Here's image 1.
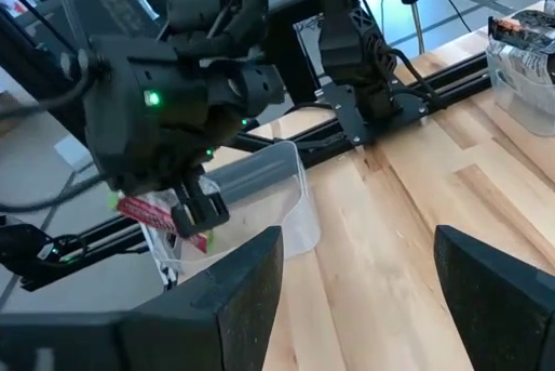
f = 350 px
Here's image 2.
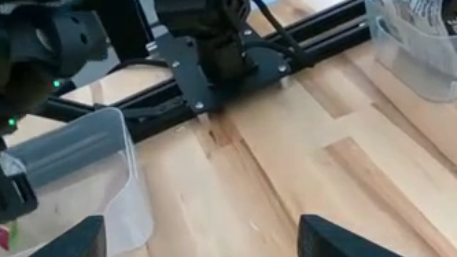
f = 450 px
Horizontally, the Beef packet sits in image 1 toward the right.
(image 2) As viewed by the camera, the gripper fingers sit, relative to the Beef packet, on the left.
